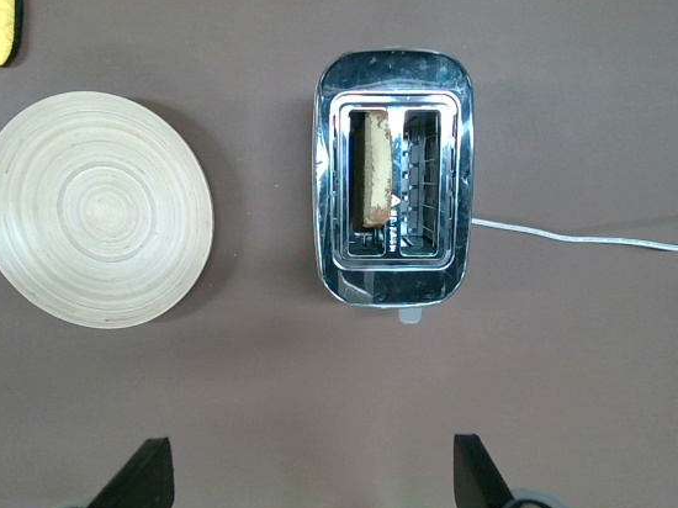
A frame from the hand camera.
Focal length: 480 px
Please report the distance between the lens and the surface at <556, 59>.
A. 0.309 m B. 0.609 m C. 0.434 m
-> B. 0.609 m
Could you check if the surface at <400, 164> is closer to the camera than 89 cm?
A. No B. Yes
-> B. Yes
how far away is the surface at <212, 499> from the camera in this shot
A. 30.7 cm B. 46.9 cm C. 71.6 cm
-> C. 71.6 cm
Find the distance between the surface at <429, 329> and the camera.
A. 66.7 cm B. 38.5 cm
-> A. 66.7 cm
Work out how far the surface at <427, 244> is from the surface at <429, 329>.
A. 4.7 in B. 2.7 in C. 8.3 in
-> C. 8.3 in
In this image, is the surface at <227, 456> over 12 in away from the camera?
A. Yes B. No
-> A. Yes
